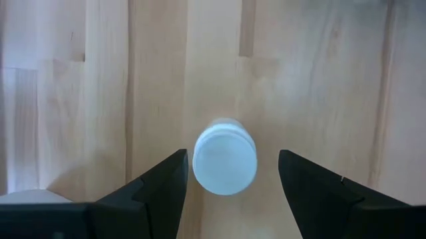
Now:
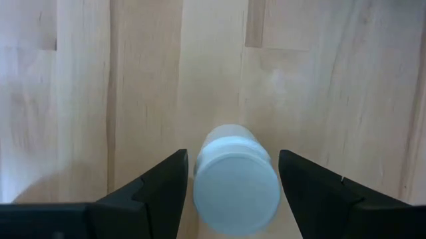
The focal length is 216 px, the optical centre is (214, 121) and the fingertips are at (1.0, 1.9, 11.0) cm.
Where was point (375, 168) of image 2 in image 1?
[349, 156]
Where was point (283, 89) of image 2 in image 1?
[271, 90]
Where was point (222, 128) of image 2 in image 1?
[219, 120]
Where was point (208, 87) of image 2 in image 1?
[208, 90]
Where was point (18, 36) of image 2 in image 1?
[53, 50]
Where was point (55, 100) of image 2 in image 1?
[83, 103]
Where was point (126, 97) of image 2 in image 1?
[142, 100]
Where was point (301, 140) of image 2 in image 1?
[286, 133]
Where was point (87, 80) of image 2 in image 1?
[109, 86]
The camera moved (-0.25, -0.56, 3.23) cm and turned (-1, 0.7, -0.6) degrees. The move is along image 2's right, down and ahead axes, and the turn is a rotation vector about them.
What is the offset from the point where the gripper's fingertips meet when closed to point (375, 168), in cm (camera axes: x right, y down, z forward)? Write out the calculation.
In image 1: (349, 156)
Lens distortion: small
Corrected for the turn = (349, 156) rotated by (1, -0.7, 0.6) degrees = (345, 153)
Disparity in x = 345 - 375 = -30 px
Pixels from centre = 345 - 214 = 131 px
Depth = (focal length * move right - pixels from centre * move ahead) / disparity = (216 * (-0.25) - 131 * 3.23) / (-30) = (-54 - 423.13) / (-30) = -477.13 / (-30) = 15.9 cm
Right of the camera ≈ 12.0 cm
Down from the camera ≈ 3.5 cm
From the fingertips = (right, down, depth) - fingertips = (12.0, 3.5, 15.9) - (1.0, 1.9, 11.0) = (11.0, 1.6, 4.9) cm
Would closing now pinch that exact spot? no
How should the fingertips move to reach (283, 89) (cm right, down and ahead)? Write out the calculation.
In image 1: (271, 90)
Lens distortion: small, but the point shifts too little to triangulate reliably
Depth ≈ 14.9 cm
Right of the camera = (x - centre x) * depth / focal length = (283 - 214) * 14.9 / 216 = 4.8 cm
Down from the camera = (y - centre y) * depth / focal length = (89 - 121) * 14.9 / 216 = -2.2 cm
From the fingertips = (right, down, depth) - fingertips = (4.8, -2.2, 14.9) - (1.0, 1.9, 11.0) = (3.8, -4.1, 3.9) cm
Would closing now pinch that exact spot? no
